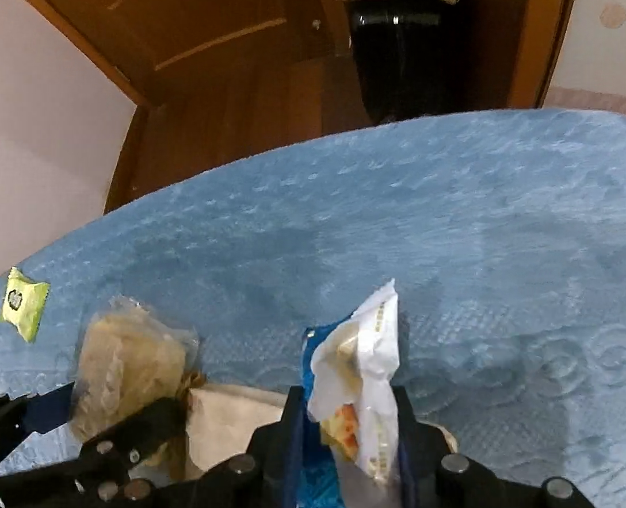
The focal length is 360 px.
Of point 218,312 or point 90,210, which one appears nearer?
point 218,312

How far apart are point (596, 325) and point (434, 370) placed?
77 millimetres

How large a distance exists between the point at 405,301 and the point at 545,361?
6.5 centimetres

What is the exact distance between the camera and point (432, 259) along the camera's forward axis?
0.144 metres

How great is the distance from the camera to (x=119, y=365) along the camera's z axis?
137 millimetres

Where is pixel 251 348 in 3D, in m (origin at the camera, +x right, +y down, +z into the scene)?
(-0.029, 0.043, 0.155)

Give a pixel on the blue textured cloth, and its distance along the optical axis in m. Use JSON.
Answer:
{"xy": [517, 266], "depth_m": 0.131}

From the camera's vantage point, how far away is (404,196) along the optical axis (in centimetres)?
15.7

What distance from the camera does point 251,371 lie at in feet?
0.497

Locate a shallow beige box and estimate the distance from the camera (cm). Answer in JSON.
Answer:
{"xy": [231, 415], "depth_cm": 13.6}

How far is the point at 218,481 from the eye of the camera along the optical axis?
0.064 metres

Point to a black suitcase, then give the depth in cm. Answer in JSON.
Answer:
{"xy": [402, 59], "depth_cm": 71.1}

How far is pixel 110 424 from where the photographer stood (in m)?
0.130

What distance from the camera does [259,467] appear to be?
7.0 cm

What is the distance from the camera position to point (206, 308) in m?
0.169

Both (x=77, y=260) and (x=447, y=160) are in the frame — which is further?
(x=77, y=260)

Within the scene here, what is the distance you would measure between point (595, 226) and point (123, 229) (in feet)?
0.882

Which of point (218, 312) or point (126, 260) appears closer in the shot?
point (218, 312)

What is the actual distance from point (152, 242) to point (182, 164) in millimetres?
1098

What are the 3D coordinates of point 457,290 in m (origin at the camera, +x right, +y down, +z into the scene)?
(0.059, 0.014, 0.136)
